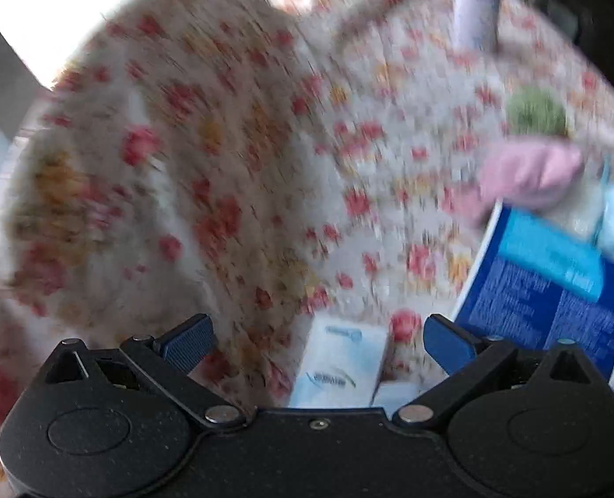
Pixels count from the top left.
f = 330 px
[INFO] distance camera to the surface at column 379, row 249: 26 centimetres
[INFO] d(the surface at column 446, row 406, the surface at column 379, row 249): 20 centimetres
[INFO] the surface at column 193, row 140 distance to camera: 19 centimetres
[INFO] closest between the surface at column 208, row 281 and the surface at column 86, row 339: the surface at column 86, row 339
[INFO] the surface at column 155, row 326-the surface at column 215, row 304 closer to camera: the surface at column 155, row 326
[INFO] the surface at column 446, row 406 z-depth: 6 centimetres
